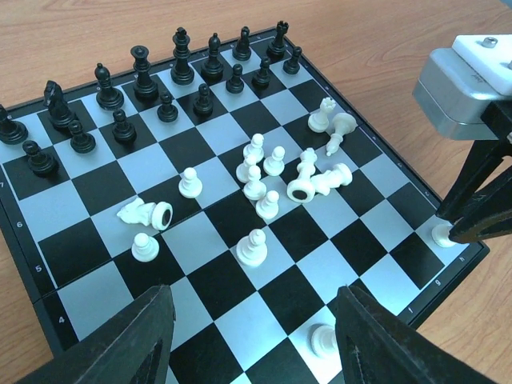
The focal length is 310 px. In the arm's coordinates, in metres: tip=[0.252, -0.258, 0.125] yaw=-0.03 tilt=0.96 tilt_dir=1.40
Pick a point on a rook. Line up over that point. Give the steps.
Rook: at (441, 234)
Spot straight below the gripper: (222, 335)
Error right in the picture ≈ 0.157 m
Error up in the picture ≈ 0.070 m
Picture right, in the arm's axes = (cos(yaw), sin(yaw)) = (cos(-0.03), sin(-0.03)) = (1.000, -0.030)
Picture up, in the arm's axes = (-sin(yaw), cos(yaw)) = (0.030, 1.000)
Move = error right * picture right + error up * picture up = 0.157 * (1.000, -0.030) + 0.070 * (0.030, 1.000) = (0.159, 0.065) m
Goal = tip + move = (0.252, -0.258) + (0.159, 0.065) = (0.411, -0.193) m
Distance to move = sqrt(0.159^2 + 0.065^2) = 0.172 m
Already lined up (within 0.02 m)? 0.172 >= 0.02, so no
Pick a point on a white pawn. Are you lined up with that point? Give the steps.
White pawn: at (252, 249)
Spot straight below the gripper: (222, 335)
Error right in the picture ≈ 0.013 m
Error up in the picture ≈ 0.045 m
Picture right, in the arm's axes = (cos(yaw), sin(yaw)) = (cos(-0.03), sin(-0.03)) = (1.000, -0.030)
Picture up, in the arm's axes = (-sin(yaw), cos(yaw)) = (0.030, 1.000)
Move = error right * picture right + error up * picture up = 0.013 * (1.000, -0.030) + 0.045 * (0.030, 1.000) = (0.014, 0.045) m
Goal = tip + move = (0.252, -0.258) + (0.014, 0.045) = (0.266, -0.213) m
Distance to move = sqrt(0.014^2 + 0.045^2) = 0.047 m
Lined up (within 0.02 m)? 0.047 >= 0.02, so no
